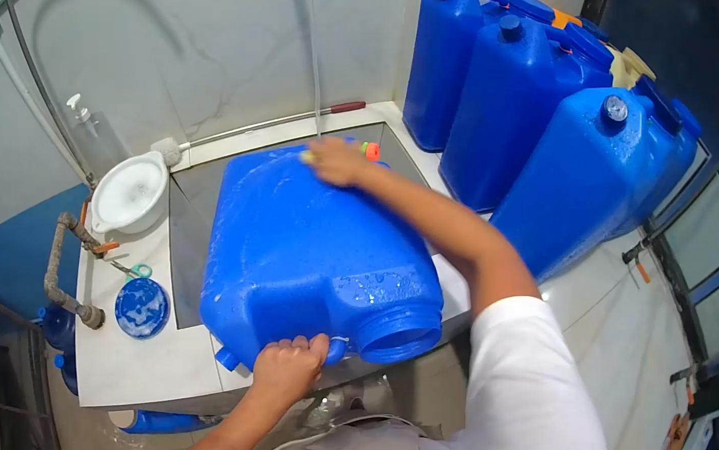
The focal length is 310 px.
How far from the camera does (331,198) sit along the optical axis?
45.4 centimetres

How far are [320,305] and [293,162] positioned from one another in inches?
10.41

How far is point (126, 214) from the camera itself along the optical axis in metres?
0.531

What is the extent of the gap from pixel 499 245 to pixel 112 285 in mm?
700

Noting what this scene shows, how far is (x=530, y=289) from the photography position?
260mm

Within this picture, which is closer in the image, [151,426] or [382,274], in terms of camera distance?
[382,274]

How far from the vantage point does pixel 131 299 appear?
1.551ft

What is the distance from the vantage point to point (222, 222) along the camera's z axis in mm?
446

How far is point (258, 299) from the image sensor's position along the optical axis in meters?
0.360

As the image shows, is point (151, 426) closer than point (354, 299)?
No

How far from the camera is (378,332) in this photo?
37.1 centimetres

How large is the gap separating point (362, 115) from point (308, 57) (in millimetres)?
220

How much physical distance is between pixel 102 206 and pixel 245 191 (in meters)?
0.394

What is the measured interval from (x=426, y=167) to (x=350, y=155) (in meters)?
0.352

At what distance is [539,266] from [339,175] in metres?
0.387

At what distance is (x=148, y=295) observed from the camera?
484 mm

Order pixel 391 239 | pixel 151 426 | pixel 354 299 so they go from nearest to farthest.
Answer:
pixel 354 299 < pixel 391 239 < pixel 151 426

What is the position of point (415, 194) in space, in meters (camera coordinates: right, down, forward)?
(0.067, -0.036, 0.365)

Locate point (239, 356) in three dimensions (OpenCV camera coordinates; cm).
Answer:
(-15.7, 17.8, 37.1)

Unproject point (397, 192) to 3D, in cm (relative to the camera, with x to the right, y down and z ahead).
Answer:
(4.7, -3.9, 38.0)

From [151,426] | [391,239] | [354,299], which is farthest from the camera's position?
[151,426]

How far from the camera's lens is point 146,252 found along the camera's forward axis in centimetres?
56.0
